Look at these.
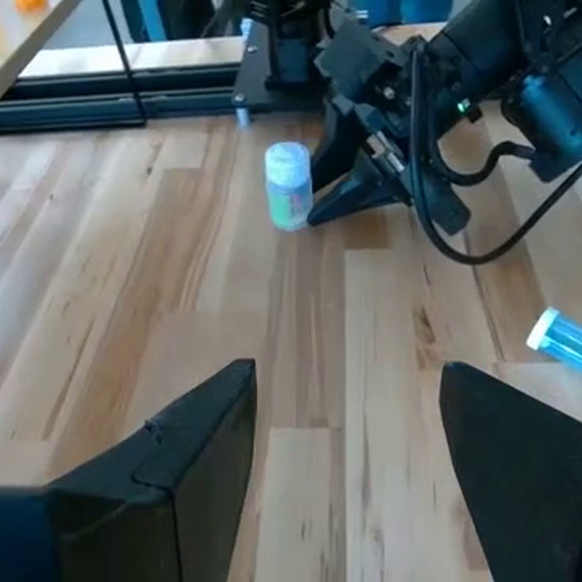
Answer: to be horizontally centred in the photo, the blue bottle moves left.
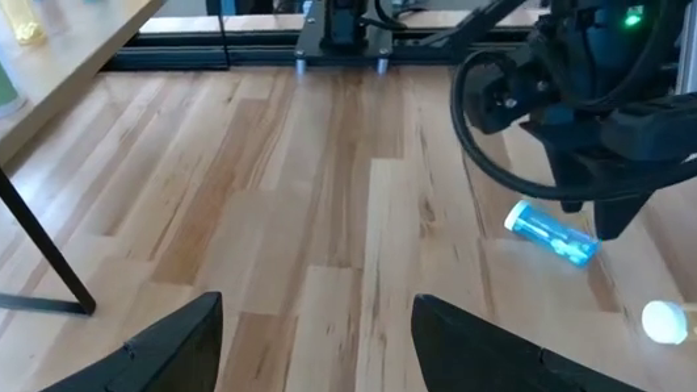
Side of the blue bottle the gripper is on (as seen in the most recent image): left
